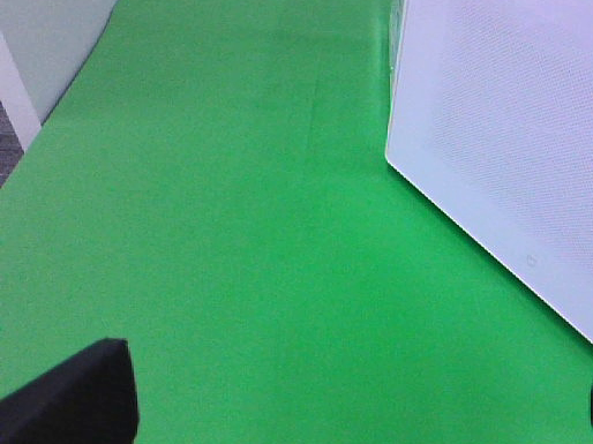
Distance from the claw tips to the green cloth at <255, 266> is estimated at 35.5 centimeters.
